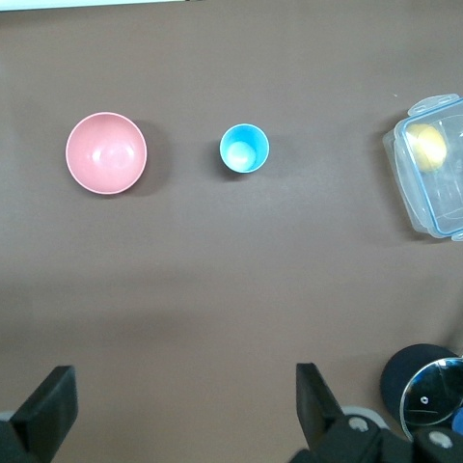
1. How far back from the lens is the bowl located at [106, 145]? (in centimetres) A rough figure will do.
It's 65cm away.
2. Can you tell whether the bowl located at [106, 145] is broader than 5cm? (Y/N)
Y.
